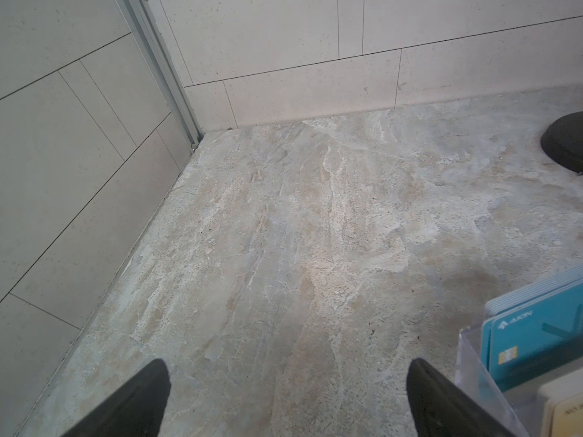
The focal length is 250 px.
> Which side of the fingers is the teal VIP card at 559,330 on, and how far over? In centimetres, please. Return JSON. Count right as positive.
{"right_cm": 14.2}
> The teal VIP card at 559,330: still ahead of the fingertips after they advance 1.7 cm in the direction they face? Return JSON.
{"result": true}
